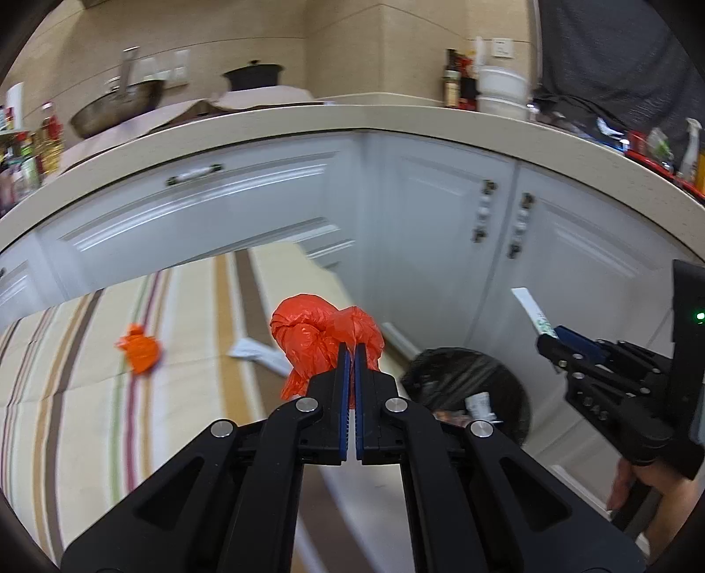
Checking: how far is pixel (166,259) from pixel (299,137) (cm)? Answer: 38.9 cm
Straight-line distance, pixel (250,203) to pixel (167,304) (cm)? Answer: 31.9 cm
I'd like to know which is nearer the camera: pixel (250,203) or pixel (167,304). Answer: Pixel (167,304)
What's the range from the camera to pixel (299,137) (cm)? Answer: 52.4 cm
Determine whether pixel (170,108) is located at a distance greater than 25 cm from the camera. Answer yes or no. Answer: Yes
Does pixel (508,426) fall at a range of less than 70 cm from the camera? Answer yes or no. Answer: Yes
Camera-to-pixel (166,259) range (cm)? Answer: 47.5 cm
